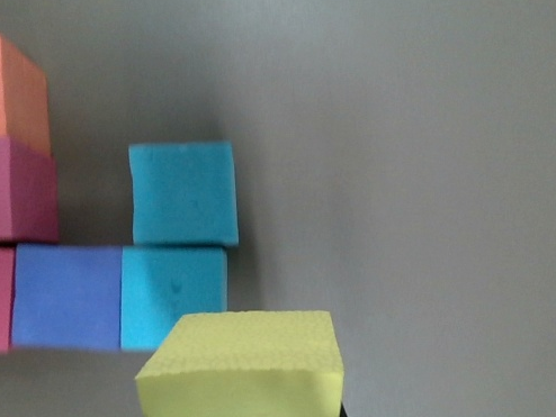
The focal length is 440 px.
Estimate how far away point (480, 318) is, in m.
0.324
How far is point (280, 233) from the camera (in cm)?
31.7
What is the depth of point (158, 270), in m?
0.247
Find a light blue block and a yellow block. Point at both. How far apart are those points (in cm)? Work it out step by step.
Light blue block: at (168, 282), depth ≈ 24.8 cm
Yellow block: at (240, 387), depth ≈ 12.1 cm
Offset across the image ≈ 5.6 cm
Depth offset = 24.8 - 12.1 = 12.7 cm
Distance = sqrt(offset across the image^2 + depth offset^2) = sqrt(5.6^2 + 12.7^2) = 13.9 cm
